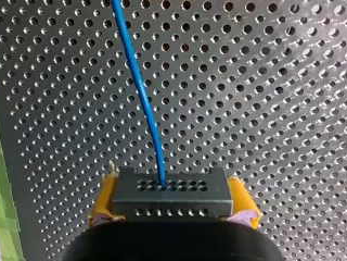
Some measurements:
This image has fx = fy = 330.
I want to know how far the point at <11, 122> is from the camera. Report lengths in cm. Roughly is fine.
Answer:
41 cm
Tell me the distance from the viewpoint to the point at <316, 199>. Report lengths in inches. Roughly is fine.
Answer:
16 in
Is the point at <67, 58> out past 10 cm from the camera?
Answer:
Yes
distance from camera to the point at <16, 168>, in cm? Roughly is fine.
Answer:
45 cm
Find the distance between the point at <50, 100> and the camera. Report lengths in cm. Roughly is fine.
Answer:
39 cm
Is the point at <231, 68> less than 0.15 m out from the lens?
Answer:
No
